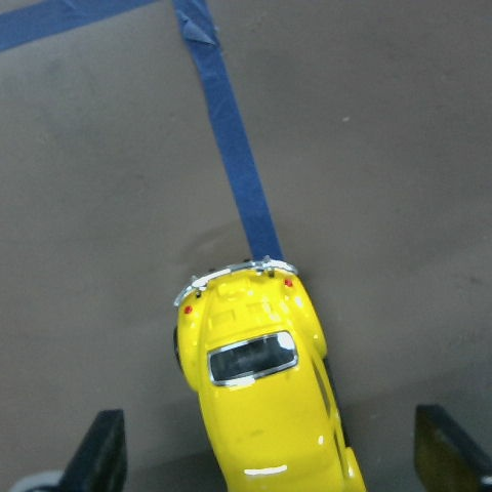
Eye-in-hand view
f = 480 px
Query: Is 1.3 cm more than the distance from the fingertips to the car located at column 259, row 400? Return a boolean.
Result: False
